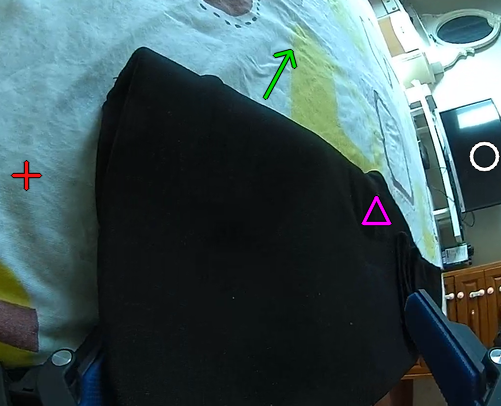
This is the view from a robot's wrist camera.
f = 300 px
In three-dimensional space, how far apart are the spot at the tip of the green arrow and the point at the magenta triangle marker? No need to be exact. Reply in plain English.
A straight line from the spot at the tip of the green arrow to the point at the magenta triangle marker would be 0.17 metres long.
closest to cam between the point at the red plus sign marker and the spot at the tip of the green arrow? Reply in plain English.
Checking the point at the red plus sign marker against the spot at the tip of the green arrow, the one with less depth is the point at the red plus sign marker.
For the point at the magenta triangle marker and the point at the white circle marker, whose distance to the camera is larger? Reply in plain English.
Comparing the point at the white circle marker and the point at the magenta triangle marker, the more distant object is the point at the white circle marker.
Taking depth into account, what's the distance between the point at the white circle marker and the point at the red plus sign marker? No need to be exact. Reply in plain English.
The real-world distance between the point at the white circle marker and the point at the red plus sign marker is approximately 2.30 metres.
